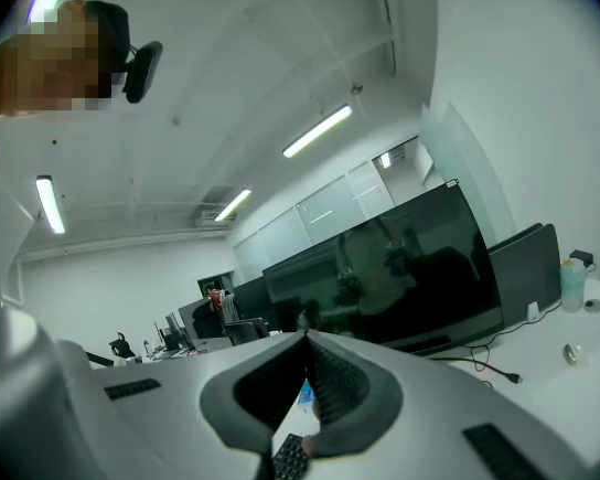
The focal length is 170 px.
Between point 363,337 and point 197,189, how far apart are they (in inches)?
161.49

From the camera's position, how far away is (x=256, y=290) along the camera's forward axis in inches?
42.51

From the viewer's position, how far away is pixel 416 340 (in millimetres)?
299

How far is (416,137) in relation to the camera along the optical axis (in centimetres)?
214.6

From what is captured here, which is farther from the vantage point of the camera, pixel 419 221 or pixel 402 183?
pixel 402 183

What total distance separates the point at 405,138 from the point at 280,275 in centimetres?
300.5

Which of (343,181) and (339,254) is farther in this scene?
(343,181)

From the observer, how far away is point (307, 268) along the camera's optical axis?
1.534 ft

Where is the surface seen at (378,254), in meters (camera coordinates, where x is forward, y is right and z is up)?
(0.364, 0.185, -0.033)

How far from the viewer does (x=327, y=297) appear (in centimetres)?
43.1

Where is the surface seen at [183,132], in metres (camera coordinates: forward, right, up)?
(1.961, -1.714, 1.590)

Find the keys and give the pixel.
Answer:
(291, 459)

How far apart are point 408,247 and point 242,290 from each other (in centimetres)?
113.5

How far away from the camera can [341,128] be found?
2712mm

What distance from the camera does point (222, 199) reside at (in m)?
4.172

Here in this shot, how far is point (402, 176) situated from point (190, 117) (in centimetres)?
344.3

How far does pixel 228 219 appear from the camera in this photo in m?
4.337

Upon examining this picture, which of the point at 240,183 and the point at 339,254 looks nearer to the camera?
the point at 339,254
